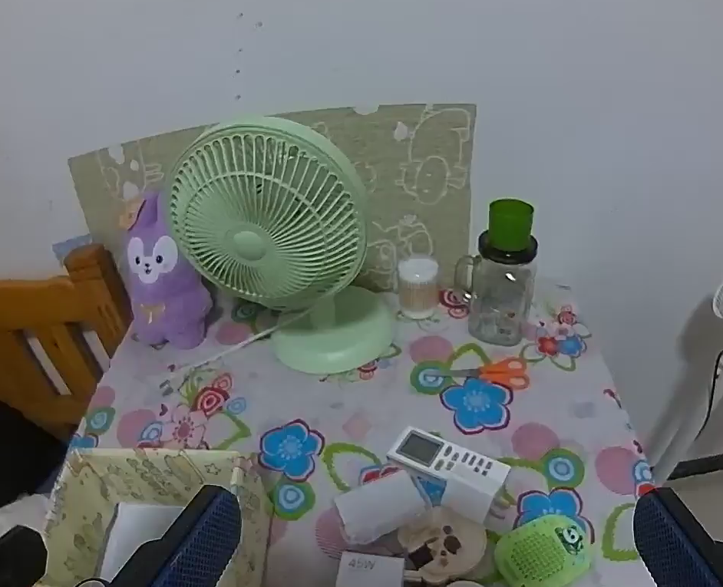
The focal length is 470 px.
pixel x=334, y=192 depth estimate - 16.5 inches
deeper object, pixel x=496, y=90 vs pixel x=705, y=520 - pixel x=705, y=520
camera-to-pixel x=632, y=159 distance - 22.9 inches
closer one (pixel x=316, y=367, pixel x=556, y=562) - pixel x=556, y=562
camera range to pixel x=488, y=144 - 23.3 inches
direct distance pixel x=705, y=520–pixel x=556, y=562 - 42.5 inches
